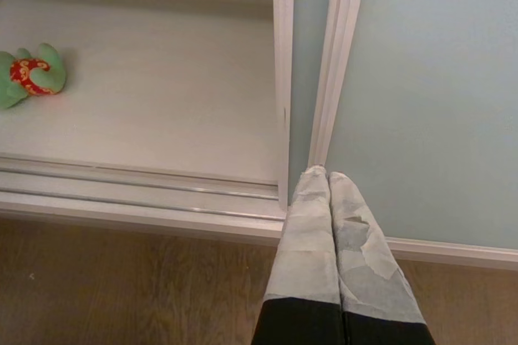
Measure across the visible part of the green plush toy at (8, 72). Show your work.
Real size: about 10.5 cm
Endpoints: (5, 52), (13, 104)
Size in the image = sqrt((13 - 5)^2 + (104 - 52)^2) = 53 px
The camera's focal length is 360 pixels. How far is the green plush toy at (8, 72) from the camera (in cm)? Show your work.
Distance = focal length * real size / size in the image = 360 * 10.5 / 53 = 71.3 cm
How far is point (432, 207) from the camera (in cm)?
51.9
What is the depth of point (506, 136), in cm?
34.9
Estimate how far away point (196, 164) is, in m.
0.709
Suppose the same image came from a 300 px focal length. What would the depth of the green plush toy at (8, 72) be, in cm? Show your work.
Distance = focal length * real size / size in the image = 300 * 10.5 / 53 = 59.4 cm
